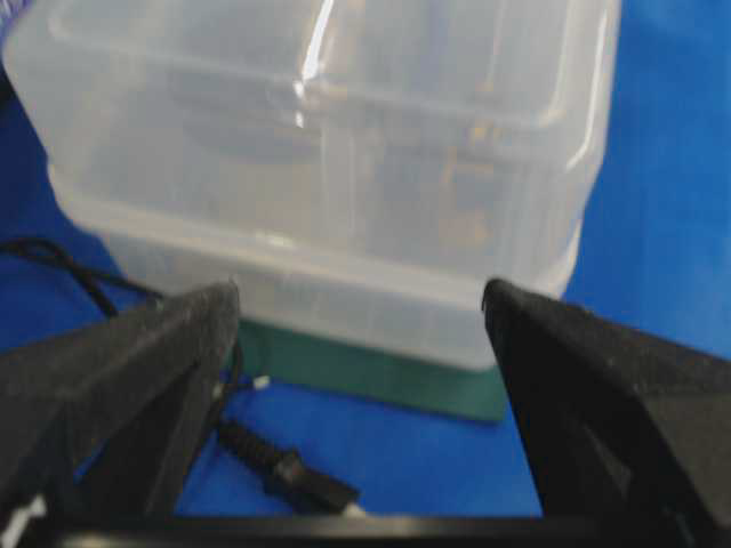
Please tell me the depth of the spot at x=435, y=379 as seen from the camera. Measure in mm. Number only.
310
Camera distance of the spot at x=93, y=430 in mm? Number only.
97
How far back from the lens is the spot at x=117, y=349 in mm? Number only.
111
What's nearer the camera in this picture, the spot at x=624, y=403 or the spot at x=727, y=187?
spot at x=624, y=403
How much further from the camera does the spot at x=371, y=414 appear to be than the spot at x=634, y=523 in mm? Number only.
212
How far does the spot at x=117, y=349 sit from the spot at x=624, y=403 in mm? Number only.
74
